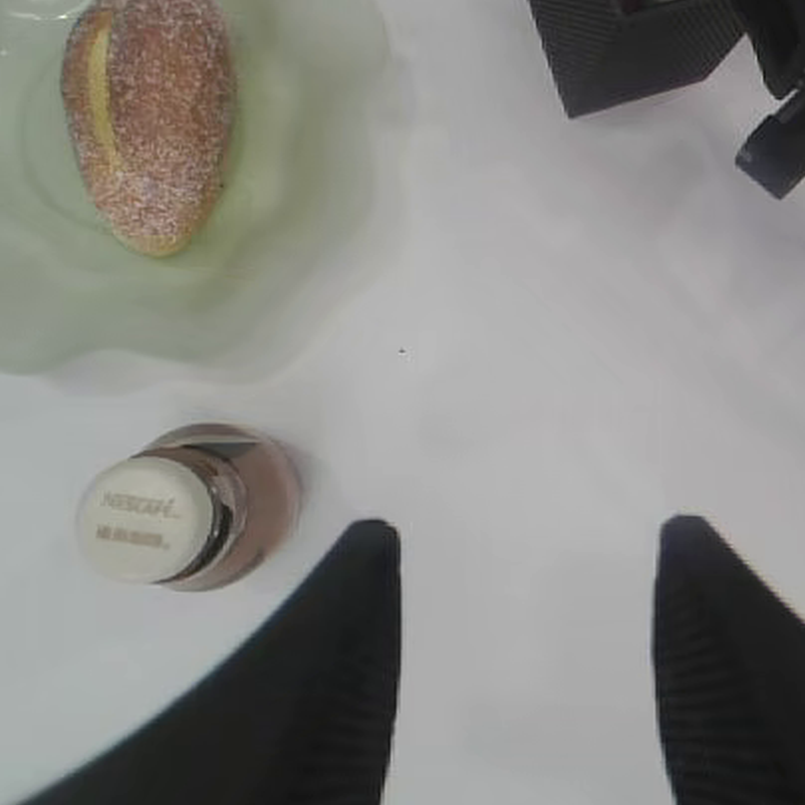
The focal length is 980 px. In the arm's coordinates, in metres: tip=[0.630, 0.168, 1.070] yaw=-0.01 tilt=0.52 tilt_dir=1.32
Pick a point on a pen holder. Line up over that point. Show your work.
Pen holder: pixel (614, 52)
Going straight down, the gripper lands at: (420, 497)
Offset right in the picture ≈ 0.068 m
Offset up in the picture ≈ 0.174 m
Picture right, in the arm's axes = (cos(yaw), sin(yaw)) = (cos(-0.01), sin(-0.01)) = (1.000, -0.010)
Picture up, in the arm's axes = (-sin(yaw), cos(yaw)) = (0.010, 1.000)
Move = offset right × picture right + offset up × picture up = 0.068 × (1.000, -0.010) + 0.174 × (0.010, 1.000) = (0.070, 0.173) m
Goal = tip + move = (0.630, 0.168) + (0.070, 0.173) = (0.700, 0.341) m
Distance to move = √(0.070² + 0.173²) = 0.187 m
Already lined up (within 0.02 m)? 0.187 ≥ 0.02, so no
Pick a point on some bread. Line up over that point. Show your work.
Bread: pixel (148, 78)
Going straight down, the gripper lands at: (420, 497)
Offset right in the picture ≈ -0.107 m
Offset up in the picture ≈ 0.156 m
Picture right, in the arm's axes = (cos(yaw), sin(yaw)) = (cos(-0.01), sin(-0.01)) = (1.000, -0.010)
Picture up, in the arm's axes = (-sin(yaw), cos(yaw)) = (0.010, 1.000)
Move = offset right × picture right + offset up × picture up = -0.107 × (1.000, -0.010) + 0.156 × (0.010, 1.000) = (-0.105, 0.157) m
Goal = tip + move = (0.630, 0.168) + (-0.105, 0.157) = (0.525, 0.325) m
Distance to move = √((-0.105)² + 0.157²) = 0.189 m
Already lined up (within 0.02 m)? 0.189 ≥ 0.02, so no
